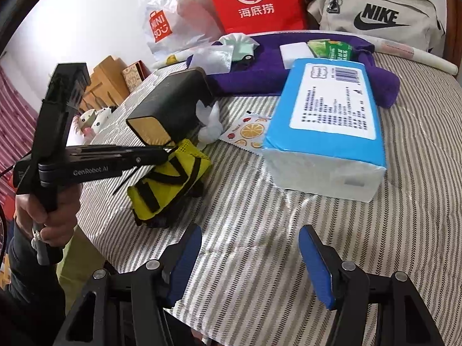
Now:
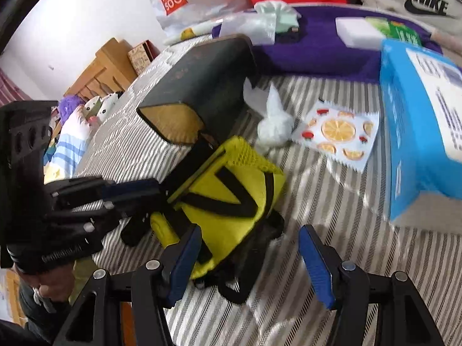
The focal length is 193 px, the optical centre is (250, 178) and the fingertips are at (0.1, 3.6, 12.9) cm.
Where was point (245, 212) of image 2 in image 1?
[180, 181]
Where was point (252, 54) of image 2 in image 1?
[206, 82]
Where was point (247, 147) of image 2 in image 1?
[189, 144]
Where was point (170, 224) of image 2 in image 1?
[140, 193]
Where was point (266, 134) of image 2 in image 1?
[203, 136]
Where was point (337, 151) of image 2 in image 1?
[247, 144]
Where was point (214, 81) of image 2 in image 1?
[175, 102]
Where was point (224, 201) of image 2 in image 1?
[171, 176]
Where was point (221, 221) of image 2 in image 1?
[168, 188]
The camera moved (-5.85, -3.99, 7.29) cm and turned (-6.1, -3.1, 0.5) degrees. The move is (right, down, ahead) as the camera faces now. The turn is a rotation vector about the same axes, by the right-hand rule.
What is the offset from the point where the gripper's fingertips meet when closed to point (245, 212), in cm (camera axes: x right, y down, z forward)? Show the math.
Same point in image 1: (180, 181)
Lens distortion: small
Corrected for the turn = (180, 181) rotated by (6.1, 3.1, -0.5) degrees = (191, 161)
Disparity in x = 191 - 245 = -54 px
Pixels from centre = 191 - 250 = -59 px
Depth = (focal length · move right - pixels from centre · move ahead) / disparity = (193 · (-5.85) - (-59) · 7.29) / (-54) = (-1129.05 - (-430.11)) / (-54) = -698.94 / (-54) = 12.9 cm
Right of the camera = (x - centre x) · depth / focal length = (245 - 250) · 12.9 / 193 = -0.3 cm
Down from the camera = (y - centre y) · depth / focal length = (212 - 178) · 12.9 / 193 = 2.3 cm
Offset = (right, down, depth) - fingertips = (-0.3, 2.3, 12.9) - (0.1, 3.6, 12.9) = (-0.4, -1.3, 0.0) cm
If I closed now, would that point be between the fingertips? maybe
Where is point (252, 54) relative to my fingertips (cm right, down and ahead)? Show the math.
Same point in image 1: (206, 82)
Lens distortion: too large to triangulate
Depth ≈ 18.5 cm
Right of the camera ≈ 0.3 cm
Down from the camera ≈ -14.1 cm
Offset = (right, down, depth) - fingertips = (0.3, -14.1, 18.5) - (0.1, 3.6, 12.9) = (0.2, -17.7, 5.6) cm
If I closed now, would that point be between the fingertips? no
